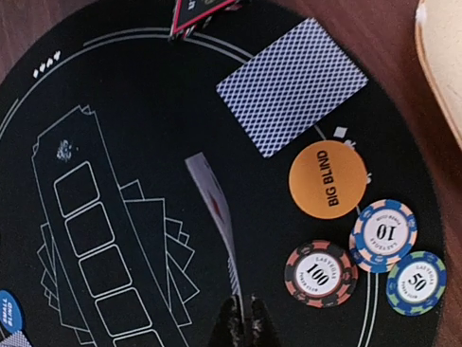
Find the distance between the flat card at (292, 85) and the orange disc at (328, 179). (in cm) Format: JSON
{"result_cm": 6.6}

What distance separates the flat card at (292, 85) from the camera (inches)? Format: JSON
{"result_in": 8.3}

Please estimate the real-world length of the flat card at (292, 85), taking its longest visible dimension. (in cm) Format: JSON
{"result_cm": 8.6}

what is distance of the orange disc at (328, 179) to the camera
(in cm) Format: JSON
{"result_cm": 19.1}

